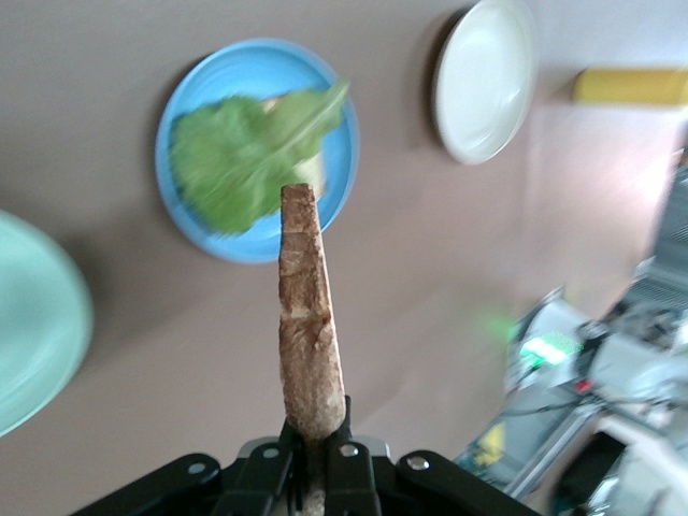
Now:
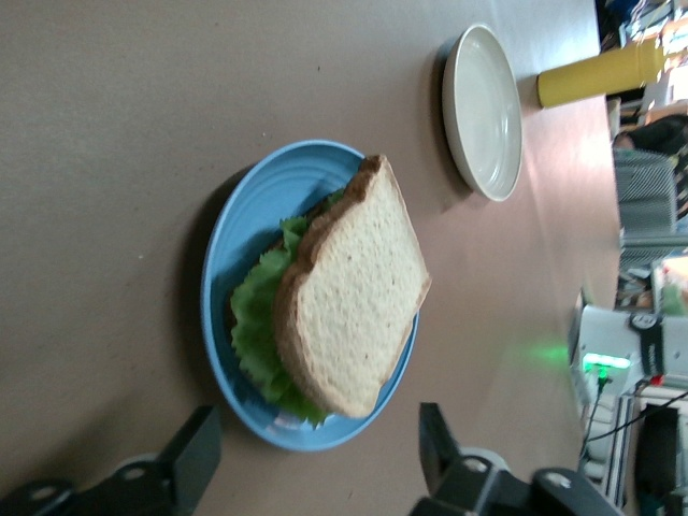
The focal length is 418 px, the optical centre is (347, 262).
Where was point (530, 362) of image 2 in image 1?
[463, 317]
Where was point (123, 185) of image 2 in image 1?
[136, 29]
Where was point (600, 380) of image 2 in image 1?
[532, 367]
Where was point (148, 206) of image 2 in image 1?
[150, 50]
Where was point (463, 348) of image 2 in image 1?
[390, 267]
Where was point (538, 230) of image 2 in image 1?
[520, 211]
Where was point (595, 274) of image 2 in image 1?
[584, 284]
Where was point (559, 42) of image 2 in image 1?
[633, 44]
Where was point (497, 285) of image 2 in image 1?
[448, 235]
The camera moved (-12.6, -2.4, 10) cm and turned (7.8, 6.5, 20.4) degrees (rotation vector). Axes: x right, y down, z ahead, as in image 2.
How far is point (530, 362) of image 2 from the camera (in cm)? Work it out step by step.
In image 1: (463, 317)
Lens distortion: small
With the camera's turn undone = (463, 317) rotated by (-7.8, -6.5, -20.4) degrees = (438, 337)
Disparity in x = 438 - 530 = -92 px
Pixels from centre = 438 - 347 = 91 px
Depth = (focal length × move right - pixels from centre × move ahead) / disparity = (418 × (-12.6) - 91 × 10) / (-92) = (-5266.8 - 910) / (-92) = -6176.8 / (-92) = 67.1 cm
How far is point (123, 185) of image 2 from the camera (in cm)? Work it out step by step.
In image 1: (136, 29)
Lens distortion: small
With the camera's turn undone = (136, 29) rotated by (-7.8, -6.5, -20.4) degrees = (25, 179)
Disparity in x = 25 - 123 = -98 px
Pixels from centre = 25 - 347 = -322 px
Depth = (focal length × move right - pixels from centre × move ahead) / disparity = (418 × (-12.6) - (-322) × 10) / (-98) = (-5266.8 - (-3220)) / (-98) = -2046.8 / (-98) = 20.9 cm
